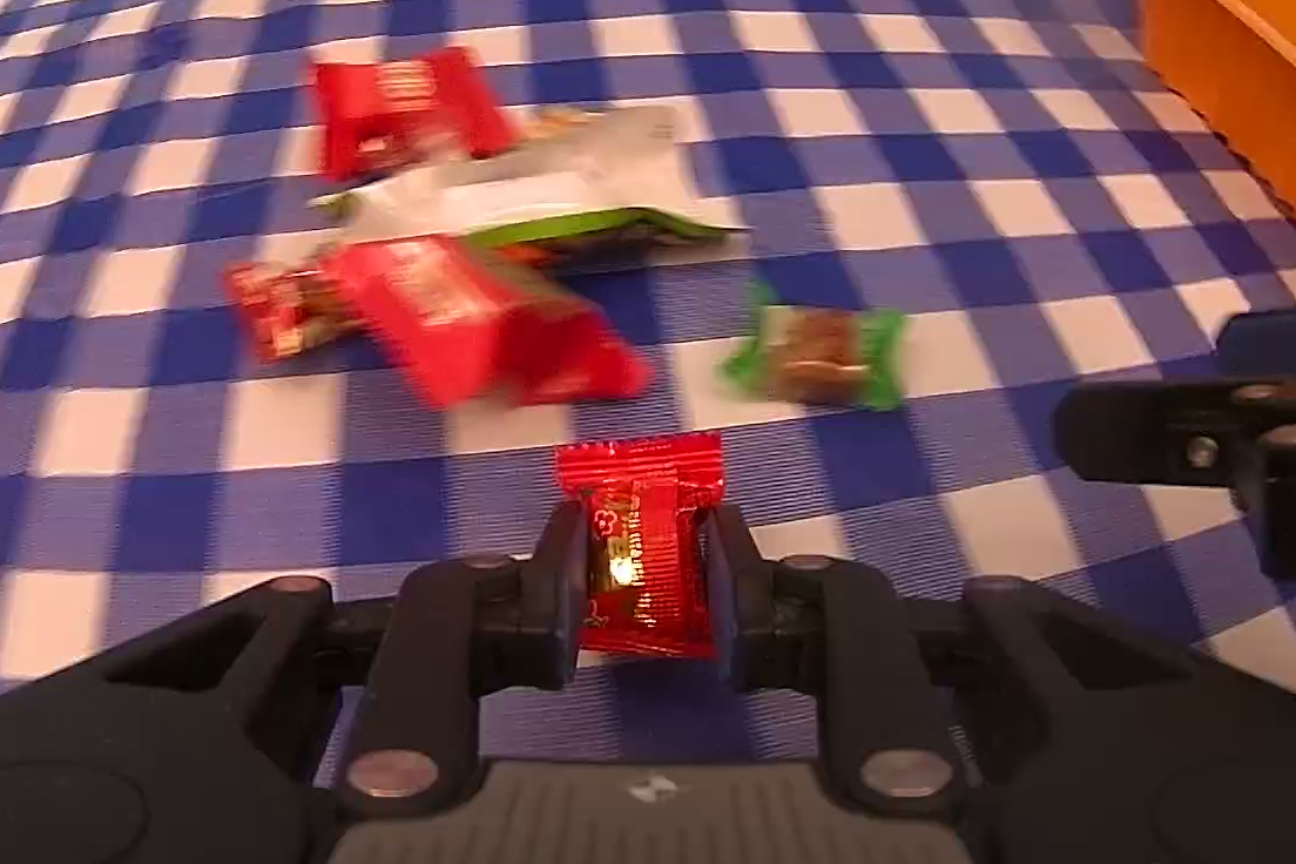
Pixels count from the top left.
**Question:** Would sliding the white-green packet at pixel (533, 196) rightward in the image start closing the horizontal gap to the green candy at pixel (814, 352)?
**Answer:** Yes.

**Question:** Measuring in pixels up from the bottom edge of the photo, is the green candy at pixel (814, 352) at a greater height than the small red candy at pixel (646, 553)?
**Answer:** Yes.

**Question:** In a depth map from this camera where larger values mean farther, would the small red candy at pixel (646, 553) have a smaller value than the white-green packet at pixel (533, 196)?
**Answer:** Yes.

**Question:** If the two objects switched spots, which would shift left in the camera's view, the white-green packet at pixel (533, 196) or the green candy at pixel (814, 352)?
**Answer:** The green candy.

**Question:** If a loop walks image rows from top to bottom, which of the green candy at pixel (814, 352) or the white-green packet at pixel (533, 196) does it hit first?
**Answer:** The white-green packet.

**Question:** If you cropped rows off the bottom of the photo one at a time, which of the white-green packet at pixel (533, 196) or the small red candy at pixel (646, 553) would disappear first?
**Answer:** The small red candy.

